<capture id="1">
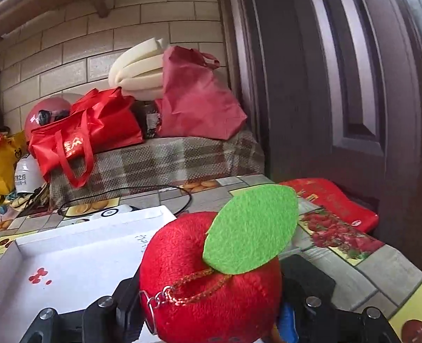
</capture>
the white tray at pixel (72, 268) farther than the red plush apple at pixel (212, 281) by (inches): 6.8
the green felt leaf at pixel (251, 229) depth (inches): 2.9
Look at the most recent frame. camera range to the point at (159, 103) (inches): 29.9
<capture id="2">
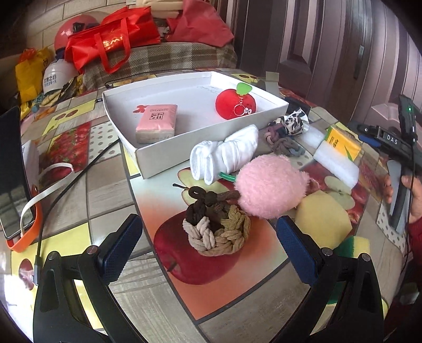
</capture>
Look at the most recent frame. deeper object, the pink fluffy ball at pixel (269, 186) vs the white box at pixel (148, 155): white box
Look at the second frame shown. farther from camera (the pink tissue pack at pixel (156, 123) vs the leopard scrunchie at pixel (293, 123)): leopard scrunchie
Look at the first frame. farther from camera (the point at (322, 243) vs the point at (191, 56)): point at (191, 56)
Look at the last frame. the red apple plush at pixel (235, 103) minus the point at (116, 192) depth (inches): 3.3
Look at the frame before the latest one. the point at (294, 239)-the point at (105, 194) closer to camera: point at (294, 239)
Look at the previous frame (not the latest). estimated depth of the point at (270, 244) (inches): 2.8
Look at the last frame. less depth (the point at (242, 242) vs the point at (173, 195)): point at (242, 242)
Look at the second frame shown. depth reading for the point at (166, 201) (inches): 6.0
